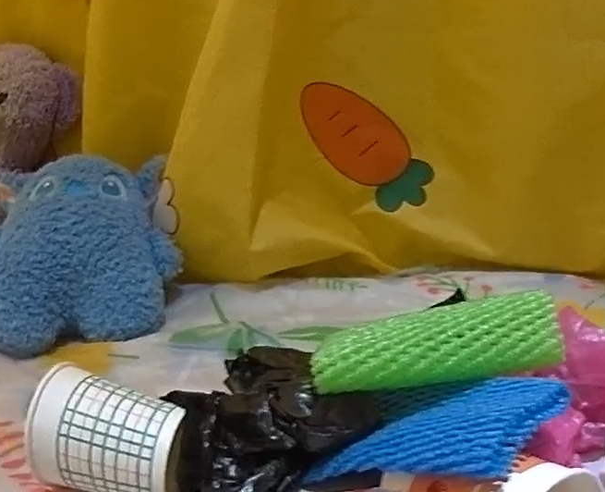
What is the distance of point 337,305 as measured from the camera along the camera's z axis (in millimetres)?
510

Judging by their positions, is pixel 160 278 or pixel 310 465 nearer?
pixel 310 465

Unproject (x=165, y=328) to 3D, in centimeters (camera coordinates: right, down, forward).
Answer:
(-12.1, 6.8, 48.0)

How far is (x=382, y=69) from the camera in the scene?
21.82 inches

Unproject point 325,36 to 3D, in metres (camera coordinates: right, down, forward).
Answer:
(0.015, -0.211, 0.542)

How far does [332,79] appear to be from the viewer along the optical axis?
55.5cm

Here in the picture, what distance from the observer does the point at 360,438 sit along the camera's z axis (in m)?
0.264

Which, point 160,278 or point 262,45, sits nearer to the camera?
point 262,45

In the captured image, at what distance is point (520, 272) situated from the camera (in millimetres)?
556

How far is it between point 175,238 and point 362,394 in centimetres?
31.9

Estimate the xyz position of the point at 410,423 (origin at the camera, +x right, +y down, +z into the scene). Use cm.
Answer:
(4.6, 7.7, 23.4)

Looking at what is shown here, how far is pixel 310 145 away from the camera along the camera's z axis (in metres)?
0.569

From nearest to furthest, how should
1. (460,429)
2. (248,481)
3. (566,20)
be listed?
(460,429), (248,481), (566,20)

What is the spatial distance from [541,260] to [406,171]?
17.0 centimetres

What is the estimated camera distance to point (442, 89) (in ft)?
1.788

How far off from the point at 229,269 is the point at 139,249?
0.091 meters

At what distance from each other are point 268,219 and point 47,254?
0.206 metres

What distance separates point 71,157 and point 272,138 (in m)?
0.201

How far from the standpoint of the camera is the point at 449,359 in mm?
246

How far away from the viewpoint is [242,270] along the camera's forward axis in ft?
1.741

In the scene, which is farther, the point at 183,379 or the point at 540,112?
the point at 540,112

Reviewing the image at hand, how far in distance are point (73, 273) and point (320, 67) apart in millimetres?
302

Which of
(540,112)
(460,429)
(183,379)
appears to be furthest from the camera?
(540,112)
